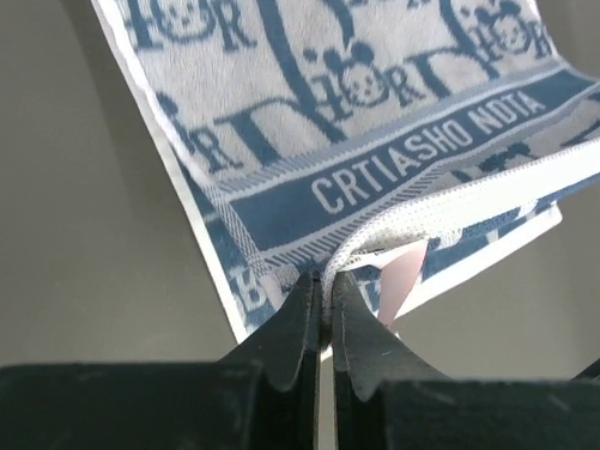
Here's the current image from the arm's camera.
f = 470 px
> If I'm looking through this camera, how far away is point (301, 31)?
23.3 cm.
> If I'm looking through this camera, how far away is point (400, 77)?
25.6 cm.
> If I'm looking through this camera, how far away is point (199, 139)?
21.6 cm.
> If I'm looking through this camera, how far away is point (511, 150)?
23.0 cm.
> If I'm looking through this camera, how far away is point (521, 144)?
23.2 cm.
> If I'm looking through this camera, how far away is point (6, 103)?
19.0 cm.
